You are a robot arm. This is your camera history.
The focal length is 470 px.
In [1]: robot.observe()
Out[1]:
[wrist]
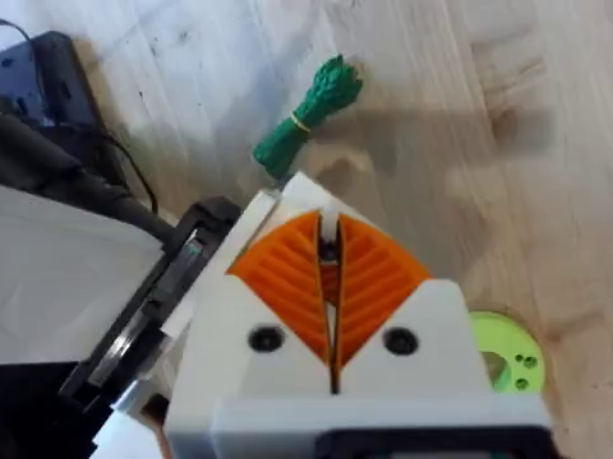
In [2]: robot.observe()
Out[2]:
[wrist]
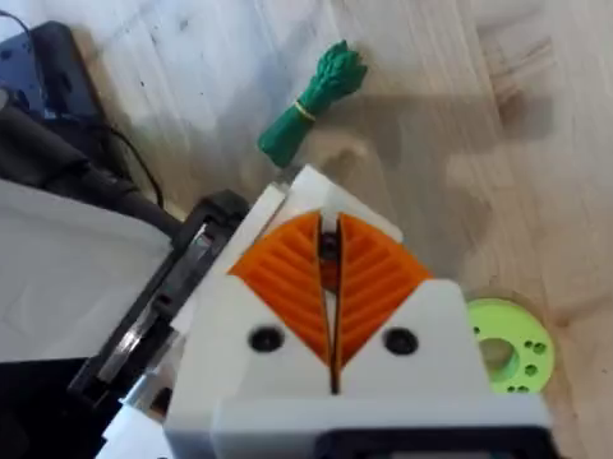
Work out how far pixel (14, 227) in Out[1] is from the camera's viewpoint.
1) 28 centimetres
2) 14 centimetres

2

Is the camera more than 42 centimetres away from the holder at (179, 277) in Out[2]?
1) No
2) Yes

1

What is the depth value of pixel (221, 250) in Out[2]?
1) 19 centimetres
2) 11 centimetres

1

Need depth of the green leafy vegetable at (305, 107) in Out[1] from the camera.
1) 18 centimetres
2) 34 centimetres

2

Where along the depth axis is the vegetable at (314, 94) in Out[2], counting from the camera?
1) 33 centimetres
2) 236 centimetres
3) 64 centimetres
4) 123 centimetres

1

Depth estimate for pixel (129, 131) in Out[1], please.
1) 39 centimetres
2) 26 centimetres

1

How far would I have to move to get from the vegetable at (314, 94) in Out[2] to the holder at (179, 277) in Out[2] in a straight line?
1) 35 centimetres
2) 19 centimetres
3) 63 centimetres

2

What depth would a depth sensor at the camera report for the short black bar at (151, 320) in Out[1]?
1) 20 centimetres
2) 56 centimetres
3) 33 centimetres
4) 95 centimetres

1

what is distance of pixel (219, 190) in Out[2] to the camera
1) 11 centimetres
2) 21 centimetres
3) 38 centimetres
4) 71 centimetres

3

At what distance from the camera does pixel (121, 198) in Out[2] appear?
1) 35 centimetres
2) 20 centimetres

2

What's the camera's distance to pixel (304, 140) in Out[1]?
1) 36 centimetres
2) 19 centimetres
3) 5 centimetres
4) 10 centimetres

1

